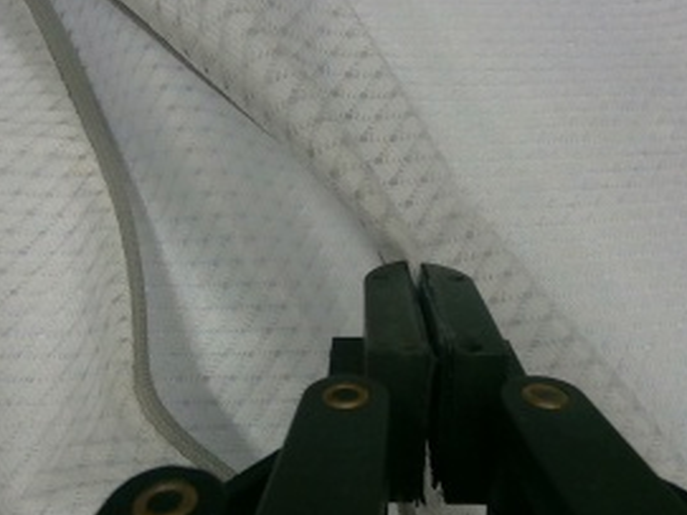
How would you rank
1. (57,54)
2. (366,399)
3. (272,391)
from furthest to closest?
(57,54) → (272,391) → (366,399)

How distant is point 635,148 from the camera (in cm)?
17.9

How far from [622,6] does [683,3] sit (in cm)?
2.3

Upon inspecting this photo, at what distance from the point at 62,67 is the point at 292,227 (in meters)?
0.088

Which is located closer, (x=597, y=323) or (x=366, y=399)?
(x=366, y=399)

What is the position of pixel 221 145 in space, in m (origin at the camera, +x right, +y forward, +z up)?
(-0.033, 0.151, 0.030)

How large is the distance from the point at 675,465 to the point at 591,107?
0.114m

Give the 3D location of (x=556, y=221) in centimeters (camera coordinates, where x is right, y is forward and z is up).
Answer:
(6.7, 16.9, 1.1)

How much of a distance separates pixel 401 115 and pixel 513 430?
4.26 inches

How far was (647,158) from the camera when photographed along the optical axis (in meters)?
0.178

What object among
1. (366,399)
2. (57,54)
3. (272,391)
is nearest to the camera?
(366,399)

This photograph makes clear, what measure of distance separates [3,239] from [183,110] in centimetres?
5.6

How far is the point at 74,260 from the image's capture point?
144 mm

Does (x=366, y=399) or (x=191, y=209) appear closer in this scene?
(x=366, y=399)

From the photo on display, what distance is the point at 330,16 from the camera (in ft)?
0.532

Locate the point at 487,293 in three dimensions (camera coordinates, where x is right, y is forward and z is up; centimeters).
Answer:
(3.7, 14.0, -0.9)

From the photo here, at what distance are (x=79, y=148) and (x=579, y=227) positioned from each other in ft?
0.493

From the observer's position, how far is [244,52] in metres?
0.143

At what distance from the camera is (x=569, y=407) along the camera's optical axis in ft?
0.222

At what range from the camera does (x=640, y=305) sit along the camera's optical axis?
0.529ft

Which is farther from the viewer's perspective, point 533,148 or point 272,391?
point 533,148

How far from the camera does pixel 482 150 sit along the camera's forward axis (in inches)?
6.94

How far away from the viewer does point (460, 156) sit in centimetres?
17.5
